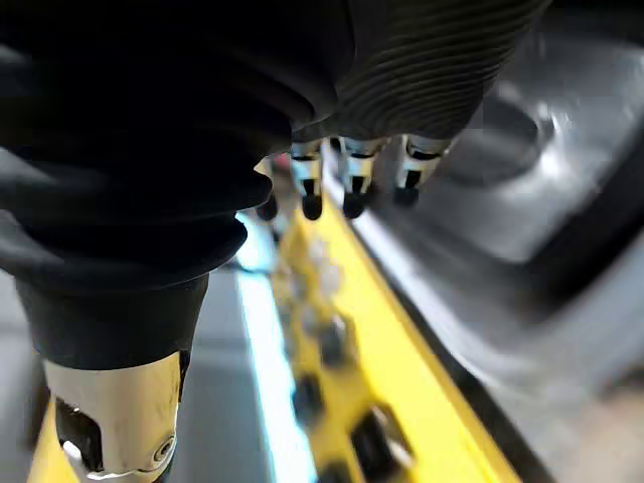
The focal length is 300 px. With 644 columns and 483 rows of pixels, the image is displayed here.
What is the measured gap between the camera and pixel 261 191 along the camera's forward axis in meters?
0.07

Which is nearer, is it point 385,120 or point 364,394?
point 385,120

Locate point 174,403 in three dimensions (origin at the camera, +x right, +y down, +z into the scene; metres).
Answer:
(-0.037, 0.040, 0.081)

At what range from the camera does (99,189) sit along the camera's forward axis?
0.05 metres

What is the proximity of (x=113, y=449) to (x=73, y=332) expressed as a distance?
1.26 inches

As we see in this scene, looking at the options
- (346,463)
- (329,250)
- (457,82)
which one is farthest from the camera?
(329,250)

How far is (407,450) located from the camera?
512 millimetres

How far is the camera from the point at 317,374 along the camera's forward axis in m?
0.78

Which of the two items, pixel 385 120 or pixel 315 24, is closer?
pixel 315 24

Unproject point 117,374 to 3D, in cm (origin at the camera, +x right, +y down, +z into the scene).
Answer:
(-4.2, 2.6, 6.5)

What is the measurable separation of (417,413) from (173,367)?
1.797ft

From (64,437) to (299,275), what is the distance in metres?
0.91

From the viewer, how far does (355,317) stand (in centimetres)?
70.6

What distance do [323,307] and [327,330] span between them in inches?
2.63

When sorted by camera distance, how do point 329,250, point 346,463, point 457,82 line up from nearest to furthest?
point 457,82 → point 346,463 → point 329,250

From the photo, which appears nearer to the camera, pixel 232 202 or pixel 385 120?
pixel 232 202

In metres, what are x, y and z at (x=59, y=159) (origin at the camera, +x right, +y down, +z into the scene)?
(-0.039, -0.015, 0.047)

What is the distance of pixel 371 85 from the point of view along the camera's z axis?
7.3cm

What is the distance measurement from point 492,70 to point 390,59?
0.03 meters

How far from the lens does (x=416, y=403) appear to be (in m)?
0.53

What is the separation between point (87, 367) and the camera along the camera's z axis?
62mm

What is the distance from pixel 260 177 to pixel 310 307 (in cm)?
83.3

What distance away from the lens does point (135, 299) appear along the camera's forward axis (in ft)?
0.20
